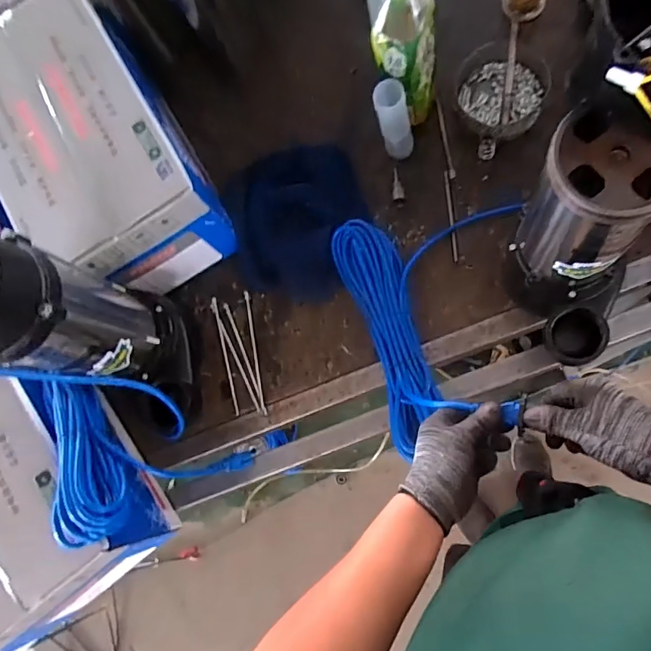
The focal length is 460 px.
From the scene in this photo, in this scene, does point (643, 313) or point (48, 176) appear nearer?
point (643, 313)

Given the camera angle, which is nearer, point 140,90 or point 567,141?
point 567,141

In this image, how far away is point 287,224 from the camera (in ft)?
2.52

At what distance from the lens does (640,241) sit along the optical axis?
64.4cm

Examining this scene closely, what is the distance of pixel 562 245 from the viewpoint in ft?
1.73

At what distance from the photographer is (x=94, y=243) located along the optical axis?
2.095 feet

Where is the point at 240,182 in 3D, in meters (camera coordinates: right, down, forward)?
(-0.128, -0.224, 0.814)

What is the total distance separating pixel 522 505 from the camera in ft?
1.49

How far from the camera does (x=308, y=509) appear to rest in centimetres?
143.6

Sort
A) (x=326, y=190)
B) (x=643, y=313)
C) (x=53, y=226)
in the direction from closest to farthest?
(x=643, y=313) → (x=53, y=226) → (x=326, y=190)

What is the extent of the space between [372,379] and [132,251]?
37.4cm

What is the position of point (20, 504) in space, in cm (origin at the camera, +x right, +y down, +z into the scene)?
(-35.8, 22.1, 58.8)

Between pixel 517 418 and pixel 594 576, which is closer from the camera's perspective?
pixel 594 576

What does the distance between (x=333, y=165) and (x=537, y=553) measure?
0.65 meters

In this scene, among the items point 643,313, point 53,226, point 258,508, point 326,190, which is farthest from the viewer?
point 258,508

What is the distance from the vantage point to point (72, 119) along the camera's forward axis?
70.1 centimetres

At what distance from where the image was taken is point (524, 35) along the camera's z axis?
2.518 feet

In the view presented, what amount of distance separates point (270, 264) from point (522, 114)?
455mm

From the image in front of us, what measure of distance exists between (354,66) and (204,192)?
1.152ft

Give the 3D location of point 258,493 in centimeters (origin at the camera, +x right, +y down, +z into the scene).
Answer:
(-20.0, 54.7, 147.0)

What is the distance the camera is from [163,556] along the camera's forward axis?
1.48 meters

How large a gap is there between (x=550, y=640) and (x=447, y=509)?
0.20m

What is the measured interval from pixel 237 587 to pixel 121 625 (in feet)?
1.22
